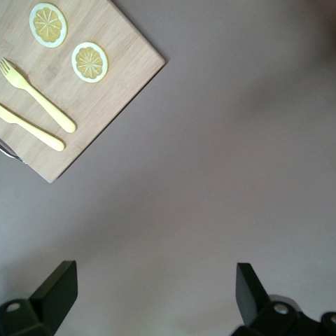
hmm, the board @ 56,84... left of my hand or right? left
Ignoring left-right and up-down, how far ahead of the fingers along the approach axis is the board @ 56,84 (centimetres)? 30.6 centimetres
